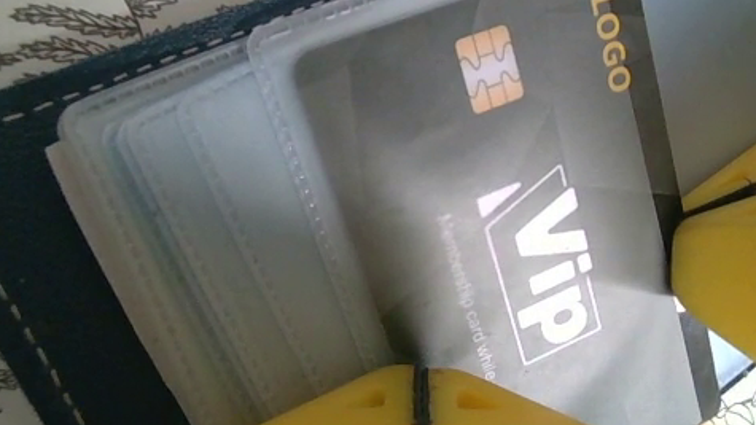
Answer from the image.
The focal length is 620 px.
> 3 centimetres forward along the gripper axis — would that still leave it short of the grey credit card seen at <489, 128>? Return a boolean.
False
